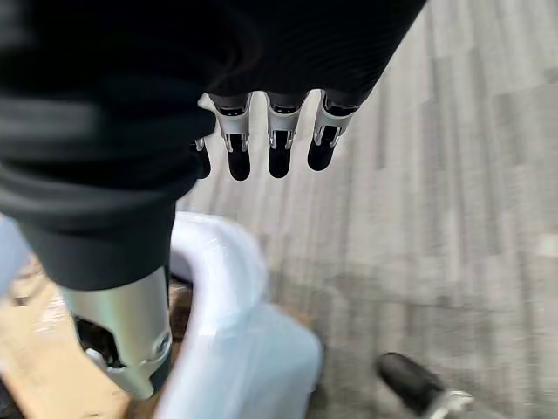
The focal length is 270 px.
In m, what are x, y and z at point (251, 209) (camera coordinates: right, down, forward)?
(-0.043, -0.041, 0.816)

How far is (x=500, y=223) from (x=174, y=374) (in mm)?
628

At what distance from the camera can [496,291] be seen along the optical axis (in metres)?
0.493

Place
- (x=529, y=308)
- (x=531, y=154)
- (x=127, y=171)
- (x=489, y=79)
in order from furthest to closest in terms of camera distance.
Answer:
(x=489, y=79)
(x=531, y=154)
(x=529, y=308)
(x=127, y=171)

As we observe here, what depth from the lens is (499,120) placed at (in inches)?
22.83

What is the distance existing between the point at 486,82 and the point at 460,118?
0.103 metres

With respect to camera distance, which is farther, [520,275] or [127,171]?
[520,275]

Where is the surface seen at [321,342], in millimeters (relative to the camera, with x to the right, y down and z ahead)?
(118, 256, 590)

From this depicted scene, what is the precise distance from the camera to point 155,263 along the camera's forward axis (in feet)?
0.215

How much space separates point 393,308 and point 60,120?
61.2cm

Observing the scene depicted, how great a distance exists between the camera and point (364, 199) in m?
0.650

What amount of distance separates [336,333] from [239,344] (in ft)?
1.634

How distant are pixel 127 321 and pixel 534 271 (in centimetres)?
65.2

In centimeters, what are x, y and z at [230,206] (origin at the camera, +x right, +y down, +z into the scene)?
(-11.1, -5.2, 86.5)

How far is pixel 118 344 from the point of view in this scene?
0.235ft

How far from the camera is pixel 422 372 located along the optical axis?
18.53 inches

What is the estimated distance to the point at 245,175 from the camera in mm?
192

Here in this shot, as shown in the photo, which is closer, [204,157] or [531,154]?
[204,157]

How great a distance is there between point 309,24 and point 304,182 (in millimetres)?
696

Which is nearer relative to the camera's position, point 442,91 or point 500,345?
point 500,345

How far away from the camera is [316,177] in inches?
28.98

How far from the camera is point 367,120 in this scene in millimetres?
721

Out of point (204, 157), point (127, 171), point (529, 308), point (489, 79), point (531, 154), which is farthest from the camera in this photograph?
point (489, 79)
